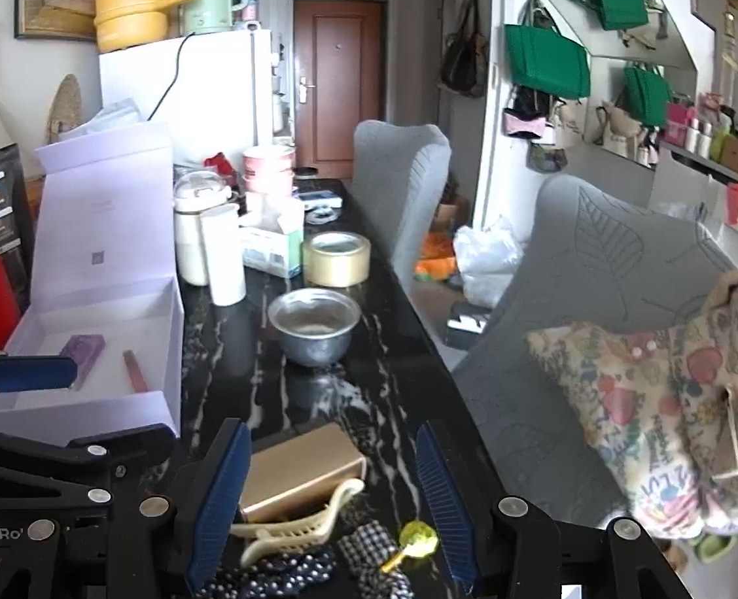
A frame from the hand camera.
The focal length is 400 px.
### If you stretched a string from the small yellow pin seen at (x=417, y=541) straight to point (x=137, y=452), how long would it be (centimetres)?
20.0 centimetres.

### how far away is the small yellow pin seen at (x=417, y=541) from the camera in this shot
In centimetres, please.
24.0 centimetres.

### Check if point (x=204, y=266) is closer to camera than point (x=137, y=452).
No.

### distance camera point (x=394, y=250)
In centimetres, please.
71.8 centimetres.

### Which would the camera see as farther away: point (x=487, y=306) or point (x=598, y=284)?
Point (x=487, y=306).

